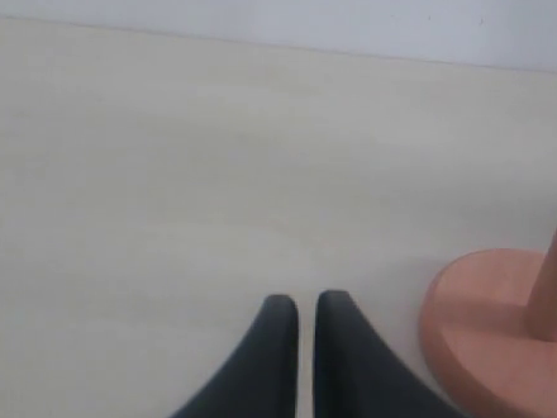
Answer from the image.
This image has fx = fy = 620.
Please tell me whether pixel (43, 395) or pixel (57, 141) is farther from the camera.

pixel (57, 141)

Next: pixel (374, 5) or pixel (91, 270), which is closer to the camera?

pixel (91, 270)

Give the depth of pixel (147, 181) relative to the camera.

about 46.0 centimeters

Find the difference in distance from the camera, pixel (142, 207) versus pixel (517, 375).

about 13.2 centimeters

